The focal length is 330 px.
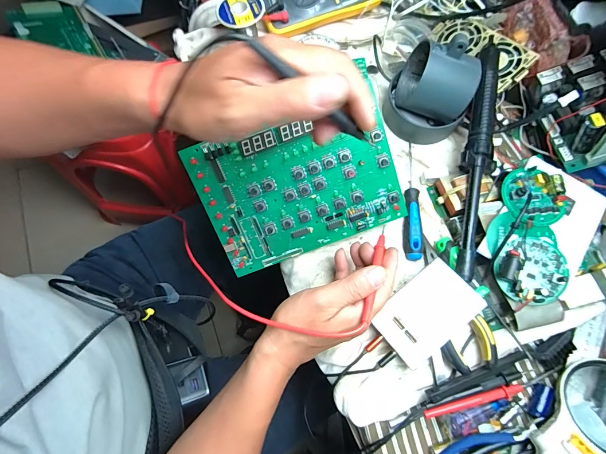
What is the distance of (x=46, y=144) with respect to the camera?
0.267m

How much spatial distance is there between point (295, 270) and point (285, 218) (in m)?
0.070

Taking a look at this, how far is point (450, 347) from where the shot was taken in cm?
35.2

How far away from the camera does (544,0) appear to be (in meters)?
0.404

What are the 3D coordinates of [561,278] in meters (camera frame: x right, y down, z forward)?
(0.271, 0.054, 0.345)

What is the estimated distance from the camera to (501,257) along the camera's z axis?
0.364m

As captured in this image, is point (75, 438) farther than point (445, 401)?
No

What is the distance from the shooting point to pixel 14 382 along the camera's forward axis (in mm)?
233

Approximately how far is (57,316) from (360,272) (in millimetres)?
273

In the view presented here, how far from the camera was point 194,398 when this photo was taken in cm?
36.4

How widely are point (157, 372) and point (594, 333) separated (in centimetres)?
48.5

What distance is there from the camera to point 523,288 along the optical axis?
0.351 m

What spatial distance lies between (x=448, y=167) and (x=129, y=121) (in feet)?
1.283

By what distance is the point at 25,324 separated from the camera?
0.898ft

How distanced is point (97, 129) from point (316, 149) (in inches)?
8.07

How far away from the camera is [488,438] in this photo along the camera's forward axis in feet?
1.098

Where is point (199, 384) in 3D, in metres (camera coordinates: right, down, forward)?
(-0.118, 0.179, 0.374)

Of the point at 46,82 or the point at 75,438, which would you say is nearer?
the point at 46,82

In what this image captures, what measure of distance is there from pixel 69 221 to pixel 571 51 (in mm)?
1378

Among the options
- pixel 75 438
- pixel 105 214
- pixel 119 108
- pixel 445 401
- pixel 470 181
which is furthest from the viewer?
pixel 105 214

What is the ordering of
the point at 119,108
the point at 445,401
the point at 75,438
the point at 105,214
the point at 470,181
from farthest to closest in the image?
1. the point at 105,214
2. the point at 470,181
3. the point at 445,401
4. the point at 75,438
5. the point at 119,108

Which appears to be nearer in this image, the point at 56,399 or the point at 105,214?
the point at 56,399

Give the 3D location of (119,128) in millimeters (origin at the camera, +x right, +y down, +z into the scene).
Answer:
(-139, -75, 247)
